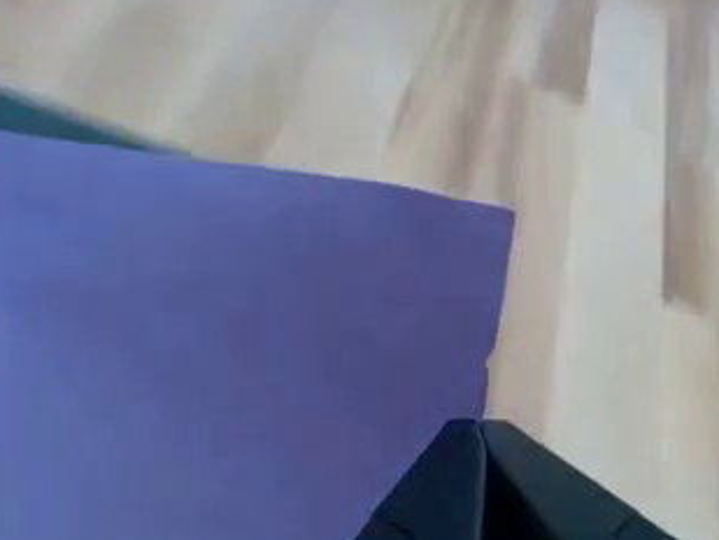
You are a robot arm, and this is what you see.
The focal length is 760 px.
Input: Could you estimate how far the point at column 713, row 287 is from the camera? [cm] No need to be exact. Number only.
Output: 32
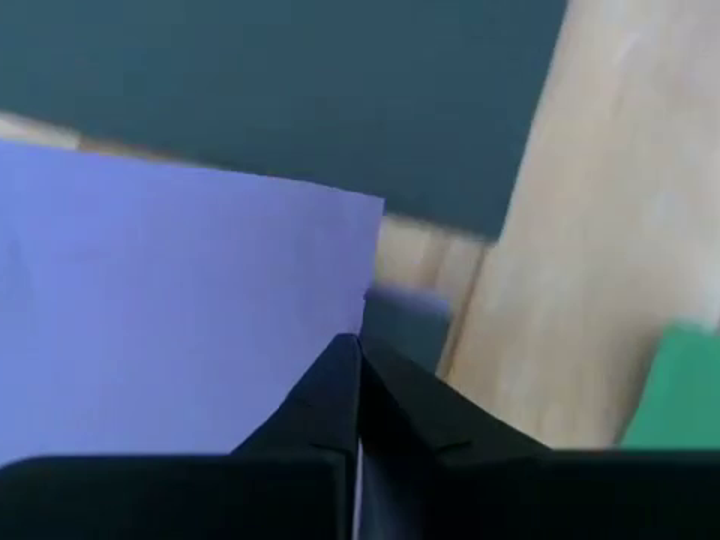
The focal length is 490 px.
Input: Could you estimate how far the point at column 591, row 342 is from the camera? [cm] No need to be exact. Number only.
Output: 15
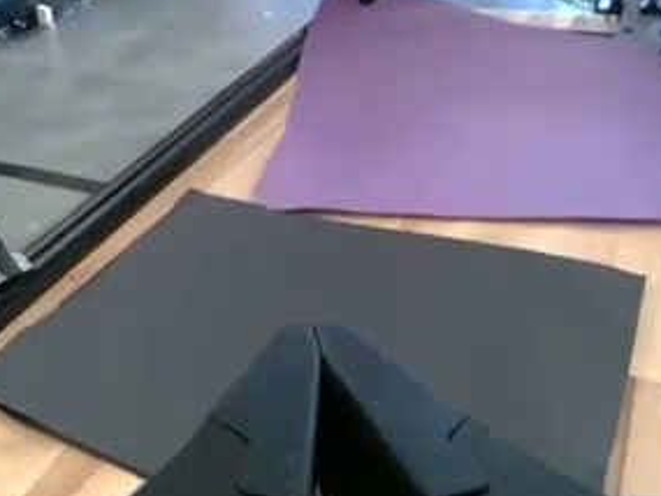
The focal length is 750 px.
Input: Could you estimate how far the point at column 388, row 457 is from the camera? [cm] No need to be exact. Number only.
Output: 7
